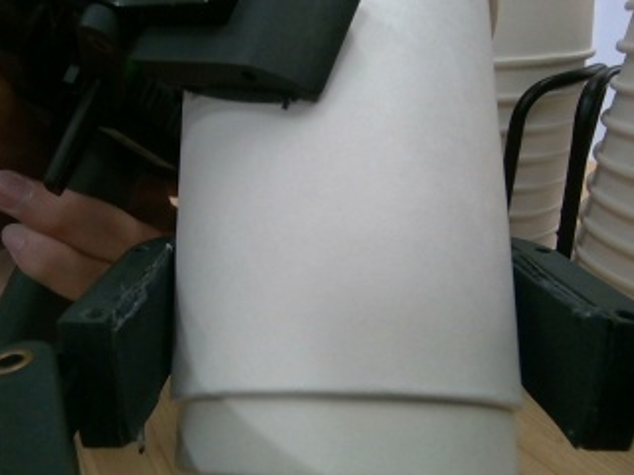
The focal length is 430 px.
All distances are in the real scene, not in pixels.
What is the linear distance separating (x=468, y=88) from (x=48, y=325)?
0.135 metres

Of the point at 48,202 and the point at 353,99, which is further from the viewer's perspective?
the point at 48,202

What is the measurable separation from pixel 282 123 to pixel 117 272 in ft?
0.129

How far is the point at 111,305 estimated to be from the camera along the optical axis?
6.4 centimetres

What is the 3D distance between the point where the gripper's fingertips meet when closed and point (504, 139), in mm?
143

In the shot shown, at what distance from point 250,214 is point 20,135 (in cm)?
10.5

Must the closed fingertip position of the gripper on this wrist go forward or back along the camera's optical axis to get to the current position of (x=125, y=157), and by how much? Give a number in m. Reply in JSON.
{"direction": "forward", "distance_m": 0.023}

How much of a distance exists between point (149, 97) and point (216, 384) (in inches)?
3.58

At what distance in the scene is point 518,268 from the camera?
0.083 meters

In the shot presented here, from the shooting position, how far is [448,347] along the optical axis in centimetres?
6.7

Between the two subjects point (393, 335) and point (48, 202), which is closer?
point (393, 335)

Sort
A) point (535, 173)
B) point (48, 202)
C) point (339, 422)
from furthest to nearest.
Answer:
point (535, 173)
point (48, 202)
point (339, 422)

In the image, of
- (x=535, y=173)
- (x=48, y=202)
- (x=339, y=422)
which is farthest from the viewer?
(x=535, y=173)

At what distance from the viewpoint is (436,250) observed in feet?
0.224

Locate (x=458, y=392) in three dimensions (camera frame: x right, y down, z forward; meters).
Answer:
(0.022, 0.024, 0.067)

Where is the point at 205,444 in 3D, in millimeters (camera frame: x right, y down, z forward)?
(-19, 34, 71)

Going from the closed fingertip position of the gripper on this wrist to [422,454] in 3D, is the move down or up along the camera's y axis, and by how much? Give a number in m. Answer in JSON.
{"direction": "down", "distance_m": 0.026}

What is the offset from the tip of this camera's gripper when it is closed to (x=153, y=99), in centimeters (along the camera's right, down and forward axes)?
(-5.2, -4.7, 1.2)

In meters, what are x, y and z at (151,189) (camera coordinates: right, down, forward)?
(-0.059, -0.017, 0.151)

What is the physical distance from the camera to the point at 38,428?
0.157 feet

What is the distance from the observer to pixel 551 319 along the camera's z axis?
0.245ft

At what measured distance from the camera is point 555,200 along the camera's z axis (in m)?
0.232

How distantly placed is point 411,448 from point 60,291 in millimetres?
112

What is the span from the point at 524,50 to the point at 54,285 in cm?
21.1

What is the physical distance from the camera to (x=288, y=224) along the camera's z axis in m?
0.068

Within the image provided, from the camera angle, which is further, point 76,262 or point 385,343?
point 76,262

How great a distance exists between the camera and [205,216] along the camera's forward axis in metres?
0.075
